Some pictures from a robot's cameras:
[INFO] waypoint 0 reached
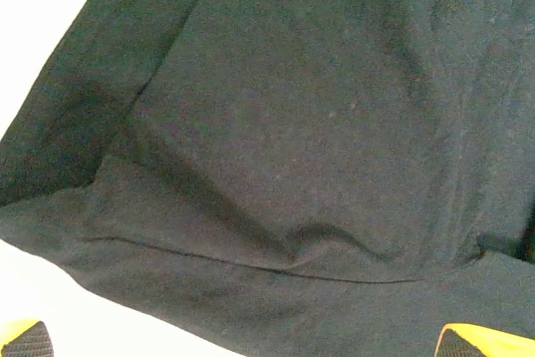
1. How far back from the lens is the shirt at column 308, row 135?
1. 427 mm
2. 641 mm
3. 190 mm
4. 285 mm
3
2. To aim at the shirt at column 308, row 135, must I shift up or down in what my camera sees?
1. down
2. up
2
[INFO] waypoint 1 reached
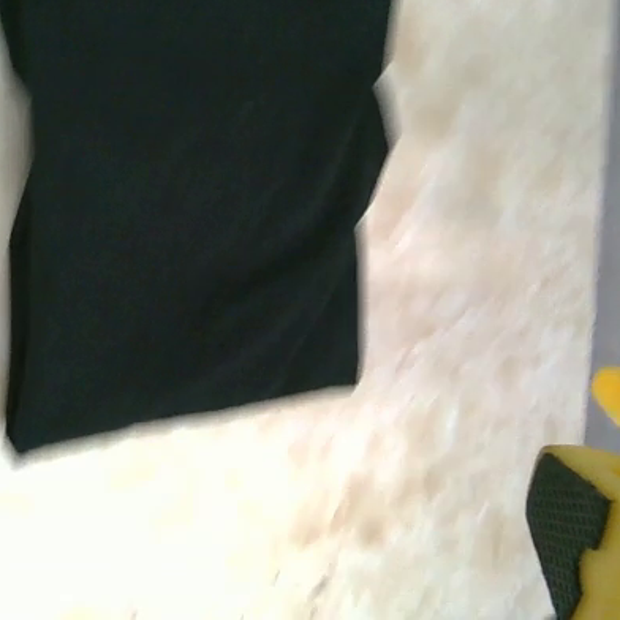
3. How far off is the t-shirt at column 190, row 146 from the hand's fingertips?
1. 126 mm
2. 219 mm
2
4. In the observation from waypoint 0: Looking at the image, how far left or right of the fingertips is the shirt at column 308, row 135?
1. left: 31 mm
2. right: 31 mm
2
